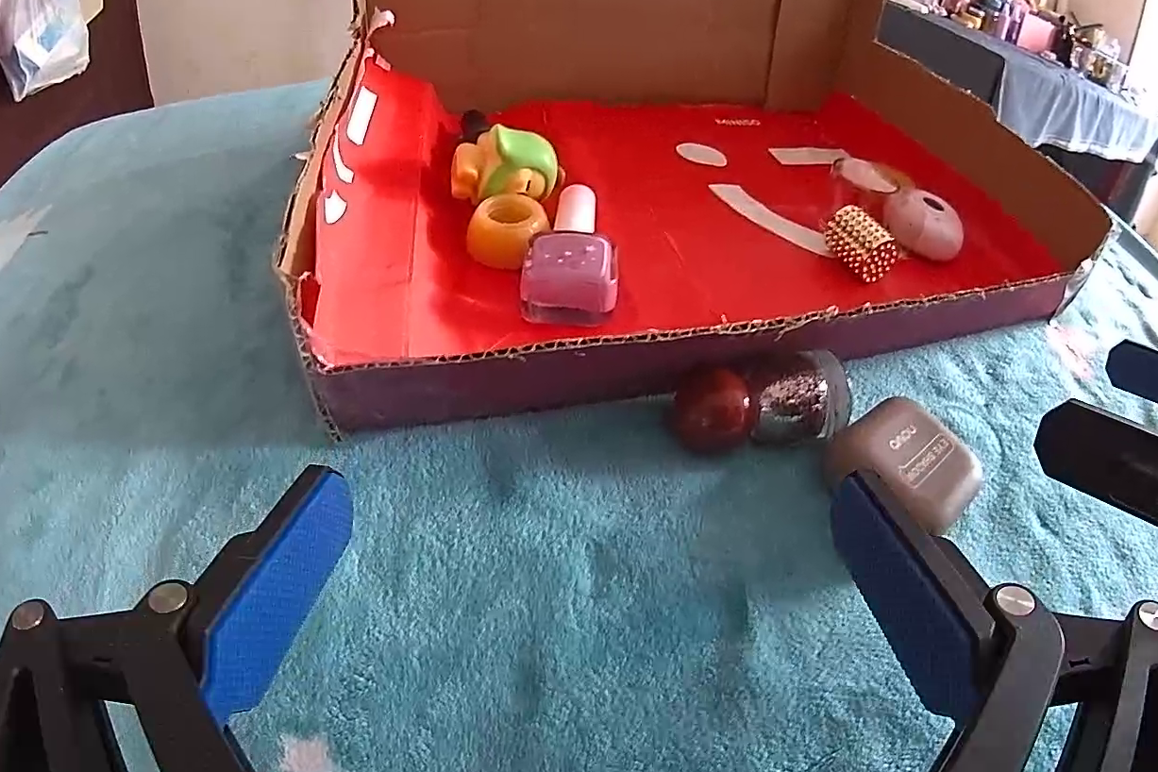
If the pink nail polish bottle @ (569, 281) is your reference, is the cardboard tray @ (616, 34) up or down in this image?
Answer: Up.
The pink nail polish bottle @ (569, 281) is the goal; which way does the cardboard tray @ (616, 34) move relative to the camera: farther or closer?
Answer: Closer.
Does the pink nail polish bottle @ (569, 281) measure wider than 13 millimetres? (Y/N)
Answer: Y.
